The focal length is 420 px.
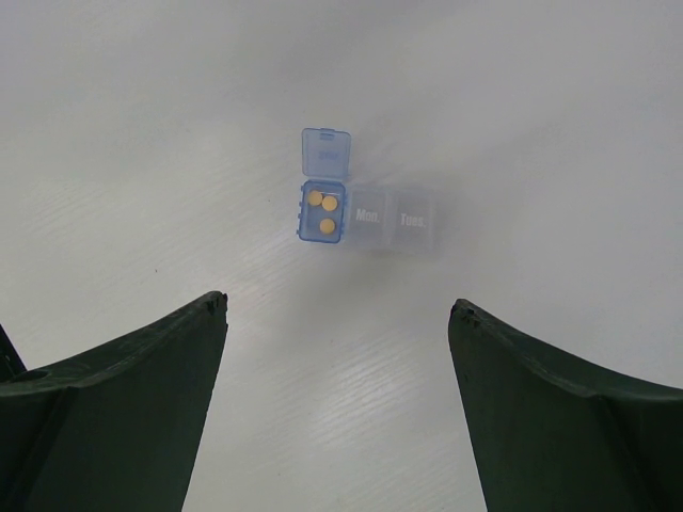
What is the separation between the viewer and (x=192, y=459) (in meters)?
0.122

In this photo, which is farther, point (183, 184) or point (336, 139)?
point (183, 184)

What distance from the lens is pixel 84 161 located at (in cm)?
28.1

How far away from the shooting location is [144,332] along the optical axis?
108 millimetres

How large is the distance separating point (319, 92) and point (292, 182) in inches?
2.54

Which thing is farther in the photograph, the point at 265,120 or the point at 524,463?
the point at 265,120

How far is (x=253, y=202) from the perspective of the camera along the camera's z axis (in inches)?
11.17

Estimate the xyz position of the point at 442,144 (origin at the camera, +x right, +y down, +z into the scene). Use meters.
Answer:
(0.068, -0.076, 0.286)

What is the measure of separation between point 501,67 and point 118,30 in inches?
10.33

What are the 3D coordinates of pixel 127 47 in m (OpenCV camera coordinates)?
(-0.147, -0.142, 0.281)

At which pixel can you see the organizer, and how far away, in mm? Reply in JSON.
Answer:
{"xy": [368, 217], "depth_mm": 264}

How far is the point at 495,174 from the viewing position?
28.7cm

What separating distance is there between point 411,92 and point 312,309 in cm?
16.3

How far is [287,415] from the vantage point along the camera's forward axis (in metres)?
0.285

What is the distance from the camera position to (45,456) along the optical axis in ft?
0.208

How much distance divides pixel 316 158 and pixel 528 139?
0.151 meters

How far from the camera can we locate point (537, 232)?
287 millimetres

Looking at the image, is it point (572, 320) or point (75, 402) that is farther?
point (572, 320)
